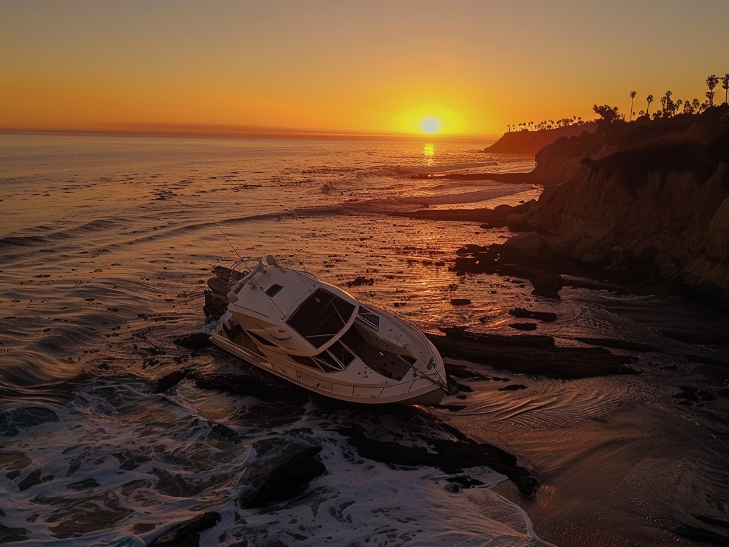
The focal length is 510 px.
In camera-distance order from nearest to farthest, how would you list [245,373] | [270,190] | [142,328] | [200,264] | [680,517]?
[680,517], [245,373], [142,328], [200,264], [270,190]

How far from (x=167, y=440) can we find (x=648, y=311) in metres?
20.7

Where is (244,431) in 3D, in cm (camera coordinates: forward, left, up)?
(1463, 344, -453)

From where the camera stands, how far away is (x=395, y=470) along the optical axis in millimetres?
12896

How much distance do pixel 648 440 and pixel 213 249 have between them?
97.5ft

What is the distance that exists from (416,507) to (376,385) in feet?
12.2

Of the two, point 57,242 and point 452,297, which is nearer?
point 452,297

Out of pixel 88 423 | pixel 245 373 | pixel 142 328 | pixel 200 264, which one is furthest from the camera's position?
pixel 200 264

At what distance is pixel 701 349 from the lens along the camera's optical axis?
19.3 meters

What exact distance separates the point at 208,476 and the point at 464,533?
6.27m

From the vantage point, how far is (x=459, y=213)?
2050 inches

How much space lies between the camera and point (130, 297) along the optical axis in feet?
83.6

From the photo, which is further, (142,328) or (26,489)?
(142,328)

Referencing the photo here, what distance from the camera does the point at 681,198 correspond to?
2964 cm

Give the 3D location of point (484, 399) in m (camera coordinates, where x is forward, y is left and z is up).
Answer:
(16.07, -3.72, -3.92)

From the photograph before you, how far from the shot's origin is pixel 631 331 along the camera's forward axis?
2117 centimetres

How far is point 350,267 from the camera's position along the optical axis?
103ft

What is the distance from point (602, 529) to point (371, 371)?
6789mm

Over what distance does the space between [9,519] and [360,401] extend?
338 inches

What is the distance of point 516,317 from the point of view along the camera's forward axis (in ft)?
74.4

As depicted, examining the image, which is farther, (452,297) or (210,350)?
(452,297)

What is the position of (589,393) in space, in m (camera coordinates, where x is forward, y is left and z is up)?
(16.26, -7.08, -3.78)

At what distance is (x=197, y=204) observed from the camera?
55.8m
